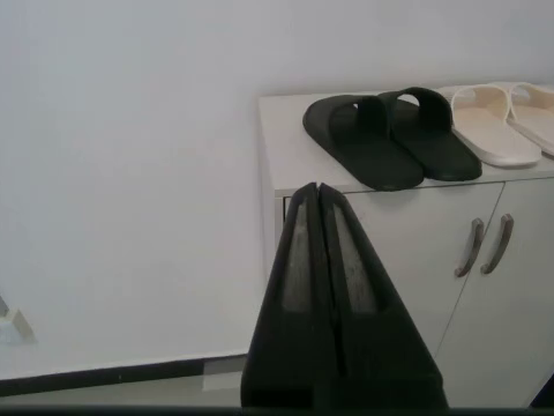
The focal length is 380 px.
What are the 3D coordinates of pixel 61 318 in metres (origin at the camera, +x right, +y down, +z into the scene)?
(-0.442, 0.226, 0.772)

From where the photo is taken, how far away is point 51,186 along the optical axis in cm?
60.4

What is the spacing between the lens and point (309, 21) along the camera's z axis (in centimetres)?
51.7

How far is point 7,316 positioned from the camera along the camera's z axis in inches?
29.07

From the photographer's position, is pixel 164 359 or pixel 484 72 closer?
pixel 484 72

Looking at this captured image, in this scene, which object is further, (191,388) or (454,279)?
(191,388)

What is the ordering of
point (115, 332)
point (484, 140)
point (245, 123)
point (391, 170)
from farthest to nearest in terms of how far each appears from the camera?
point (115, 332)
point (245, 123)
point (484, 140)
point (391, 170)

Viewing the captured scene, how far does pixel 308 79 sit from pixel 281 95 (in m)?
0.048

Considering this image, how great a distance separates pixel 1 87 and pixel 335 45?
463 mm

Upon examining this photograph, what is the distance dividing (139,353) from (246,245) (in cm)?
39.8

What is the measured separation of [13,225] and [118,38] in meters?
0.370

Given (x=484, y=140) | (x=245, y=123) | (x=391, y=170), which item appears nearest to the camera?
(x=391, y=170)

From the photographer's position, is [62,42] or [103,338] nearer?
[62,42]

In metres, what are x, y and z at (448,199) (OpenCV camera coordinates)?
(0.172, -0.009, 0.371)

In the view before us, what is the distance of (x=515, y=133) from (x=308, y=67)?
288 millimetres

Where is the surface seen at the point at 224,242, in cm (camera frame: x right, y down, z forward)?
(-9.9, 6.4, 70.8)

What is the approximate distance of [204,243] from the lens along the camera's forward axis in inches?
27.74

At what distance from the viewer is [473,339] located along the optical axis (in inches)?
21.36

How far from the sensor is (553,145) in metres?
0.407

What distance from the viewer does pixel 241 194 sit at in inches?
25.66

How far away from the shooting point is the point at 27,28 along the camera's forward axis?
0.482 metres

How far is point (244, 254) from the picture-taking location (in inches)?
28.75

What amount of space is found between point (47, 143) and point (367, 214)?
485mm
